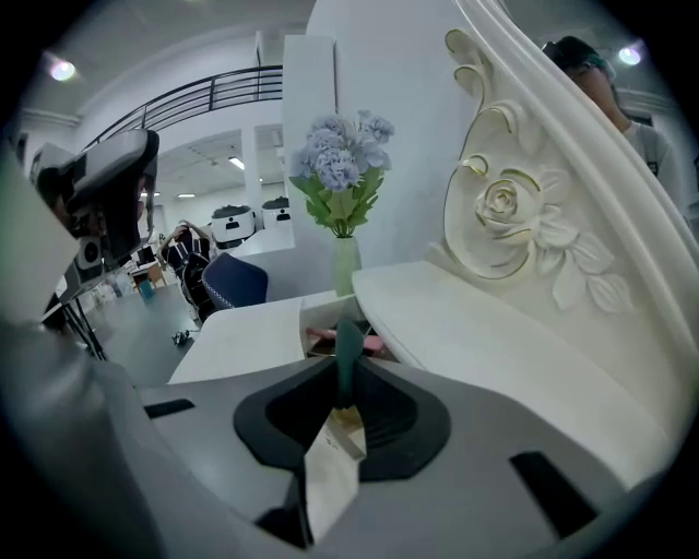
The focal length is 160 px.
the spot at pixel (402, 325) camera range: 12.9cm.
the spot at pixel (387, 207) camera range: 38.7cm.
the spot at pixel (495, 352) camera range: 9.1cm.
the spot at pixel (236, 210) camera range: 177.3cm.
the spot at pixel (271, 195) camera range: 331.3cm.
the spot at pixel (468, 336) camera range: 10.9cm.
